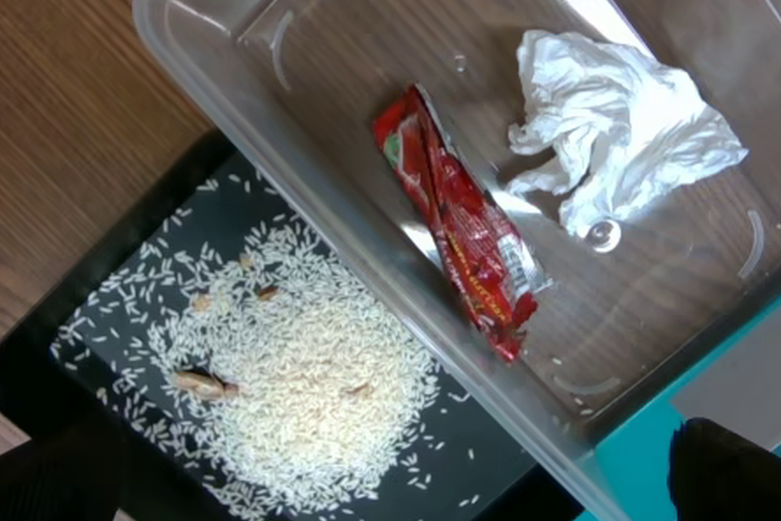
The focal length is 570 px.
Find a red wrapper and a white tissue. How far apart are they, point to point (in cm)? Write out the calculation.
Red wrapper: pixel (463, 229), depth ≈ 28.5 cm
White tissue: pixel (609, 131), depth ≈ 24.5 cm
Offset across the image ≈ 7.2 cm
Depth offset = 28.5 - 24.5 = 4.0 cm
Straight-line distance = sqrt(offset across the image^2 + depth offset^2) = sqrt(7.2^2 + 4.0^2) = 8.2 cm
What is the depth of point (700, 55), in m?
0.29
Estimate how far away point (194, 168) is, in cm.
29.5
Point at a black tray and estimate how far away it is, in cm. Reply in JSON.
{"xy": [30, 368], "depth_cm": 29.6}
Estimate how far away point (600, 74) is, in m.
0.24
